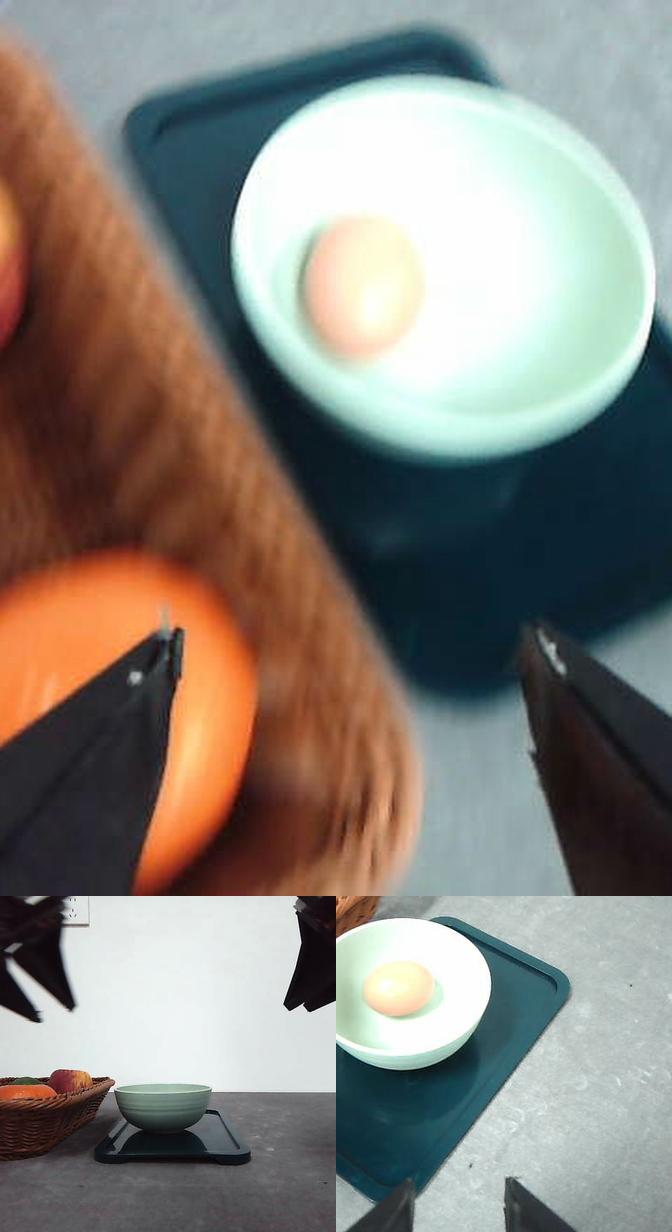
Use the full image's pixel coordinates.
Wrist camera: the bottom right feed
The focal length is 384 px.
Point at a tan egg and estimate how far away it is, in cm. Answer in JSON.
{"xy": [399, 989], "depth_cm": 30.7}
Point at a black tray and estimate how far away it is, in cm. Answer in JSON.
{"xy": [393, 1117], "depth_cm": 29.8}
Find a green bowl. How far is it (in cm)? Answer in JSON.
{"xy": [452, 990], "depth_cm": 32.4}
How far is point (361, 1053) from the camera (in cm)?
26.2
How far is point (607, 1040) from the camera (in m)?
0.34
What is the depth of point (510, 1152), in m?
0.29
